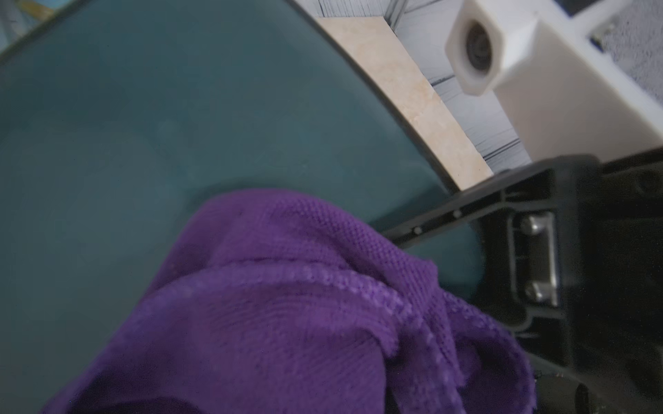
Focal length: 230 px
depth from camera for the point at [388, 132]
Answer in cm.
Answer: Somewhere near 8.4 centimetres.
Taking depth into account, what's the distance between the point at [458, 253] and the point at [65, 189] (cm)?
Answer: Just about 13.0 centimetres.
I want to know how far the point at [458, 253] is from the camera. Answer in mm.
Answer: Roughly 80 millimetres.
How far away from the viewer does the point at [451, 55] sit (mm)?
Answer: Estimated at 96 millimetres.
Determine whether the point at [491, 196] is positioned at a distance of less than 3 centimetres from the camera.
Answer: Nope.
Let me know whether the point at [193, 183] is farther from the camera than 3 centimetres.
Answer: Yep.
